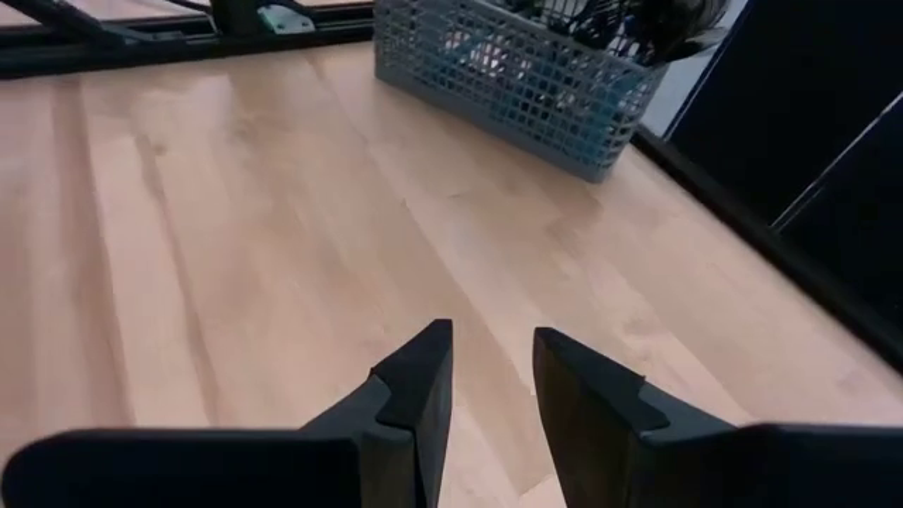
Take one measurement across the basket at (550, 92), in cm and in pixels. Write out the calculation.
Physical size ≈ 30.4 cm
Edge pixels: (375, 31), (635, 127)
Size in the image = √((635 - 375)² + (127 - 31)²) = 277 px
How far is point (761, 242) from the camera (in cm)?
45.2
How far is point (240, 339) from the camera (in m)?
0.316
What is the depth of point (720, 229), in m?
0.470
